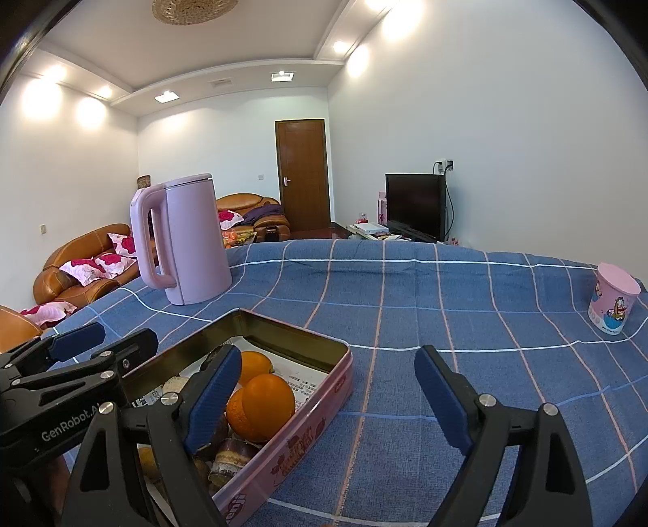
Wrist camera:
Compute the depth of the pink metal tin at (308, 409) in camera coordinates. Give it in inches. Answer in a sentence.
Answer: The pink metal tin at (308, 409) sits about 5.7 inches away.
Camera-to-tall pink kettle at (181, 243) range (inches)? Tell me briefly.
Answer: Roughly 13.8 inches.
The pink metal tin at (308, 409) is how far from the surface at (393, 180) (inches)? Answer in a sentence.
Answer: It comes to 80.9 inches.
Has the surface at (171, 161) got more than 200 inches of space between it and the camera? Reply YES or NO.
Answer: NO.
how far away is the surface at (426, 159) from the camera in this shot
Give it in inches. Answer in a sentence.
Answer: I'd estimate 65.2 inches.
